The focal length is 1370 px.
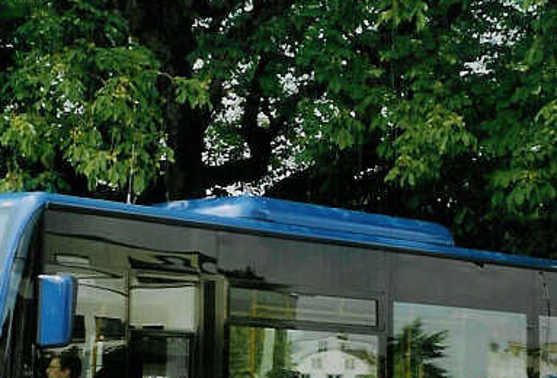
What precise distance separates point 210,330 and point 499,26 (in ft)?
21.1

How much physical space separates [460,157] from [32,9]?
487 centimetres

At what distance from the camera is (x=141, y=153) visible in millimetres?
13650

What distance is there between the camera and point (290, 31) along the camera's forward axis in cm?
1574

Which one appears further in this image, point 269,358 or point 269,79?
point 269,79

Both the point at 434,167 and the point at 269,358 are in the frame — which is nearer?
the point at 269,358

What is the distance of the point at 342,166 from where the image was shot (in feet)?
52.2

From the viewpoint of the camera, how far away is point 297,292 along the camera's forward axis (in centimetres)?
1104

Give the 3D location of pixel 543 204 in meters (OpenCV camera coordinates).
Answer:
(2.84, 0.16, 14.63)

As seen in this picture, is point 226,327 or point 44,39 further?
point 44,39

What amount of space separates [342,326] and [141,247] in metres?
2.05

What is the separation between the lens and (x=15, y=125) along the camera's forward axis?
1374 centimetres

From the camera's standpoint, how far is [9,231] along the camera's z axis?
30.9ft

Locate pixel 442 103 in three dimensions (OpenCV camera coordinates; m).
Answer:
(1.71, -0.89, 14.32)

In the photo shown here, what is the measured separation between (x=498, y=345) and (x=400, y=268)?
136cm

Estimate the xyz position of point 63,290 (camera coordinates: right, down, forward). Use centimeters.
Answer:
(-141, 66, 899)

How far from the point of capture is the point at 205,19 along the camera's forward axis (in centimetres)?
1668

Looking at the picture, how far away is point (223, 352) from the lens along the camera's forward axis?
34.1ft

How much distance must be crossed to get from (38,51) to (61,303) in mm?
5770

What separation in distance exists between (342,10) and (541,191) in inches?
121

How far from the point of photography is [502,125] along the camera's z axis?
14545 mm
